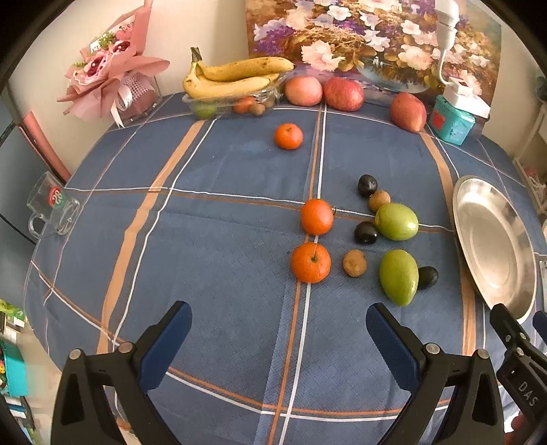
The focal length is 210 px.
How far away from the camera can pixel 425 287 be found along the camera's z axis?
0.17 metres

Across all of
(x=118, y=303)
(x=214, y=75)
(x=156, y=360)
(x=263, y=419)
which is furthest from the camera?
(x=214, y=75)

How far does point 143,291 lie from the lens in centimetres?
19.5

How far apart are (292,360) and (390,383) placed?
9.8 centimetres

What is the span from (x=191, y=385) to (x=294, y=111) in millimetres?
423

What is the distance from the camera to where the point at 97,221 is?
0.25 m

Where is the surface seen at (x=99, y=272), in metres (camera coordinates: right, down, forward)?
(-0.241, 0.043, 0.208)

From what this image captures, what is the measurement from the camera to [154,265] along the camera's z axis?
0.686ft

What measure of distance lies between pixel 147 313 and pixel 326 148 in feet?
1.01

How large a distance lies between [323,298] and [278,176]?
0.16 meters

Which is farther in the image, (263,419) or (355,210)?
(355,210)

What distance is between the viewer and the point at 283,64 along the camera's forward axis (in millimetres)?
266

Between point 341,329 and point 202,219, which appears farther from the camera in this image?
point 202,219

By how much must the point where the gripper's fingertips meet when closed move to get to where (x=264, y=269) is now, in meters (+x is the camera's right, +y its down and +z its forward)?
(-0.011, -0.007, 0.070)

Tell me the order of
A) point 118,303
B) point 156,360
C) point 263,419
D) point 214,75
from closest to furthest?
1. point 156,360
2. point 263,419
3. point 118,303
4. point 214,75

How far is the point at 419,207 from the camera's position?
22.0 cm

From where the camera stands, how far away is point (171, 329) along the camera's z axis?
80 millimetres

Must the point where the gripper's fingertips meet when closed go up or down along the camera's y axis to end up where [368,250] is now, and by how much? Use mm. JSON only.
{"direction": "up", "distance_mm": 24}

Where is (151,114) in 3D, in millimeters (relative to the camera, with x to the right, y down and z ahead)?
(-328, -330, 403)

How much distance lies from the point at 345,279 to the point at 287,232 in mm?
75

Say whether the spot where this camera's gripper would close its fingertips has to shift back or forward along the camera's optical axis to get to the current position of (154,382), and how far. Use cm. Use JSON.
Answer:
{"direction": "back", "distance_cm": 7.3}

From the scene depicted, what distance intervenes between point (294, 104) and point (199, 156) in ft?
0.67

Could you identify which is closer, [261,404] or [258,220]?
[261,404]

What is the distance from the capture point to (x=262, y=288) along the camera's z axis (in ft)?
0.63

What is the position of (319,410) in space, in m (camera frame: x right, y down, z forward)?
(0.037, 0.146, 0.134)

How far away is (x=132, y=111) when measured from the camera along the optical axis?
1.258 ft

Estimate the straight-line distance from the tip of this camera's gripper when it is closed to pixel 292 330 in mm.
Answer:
62
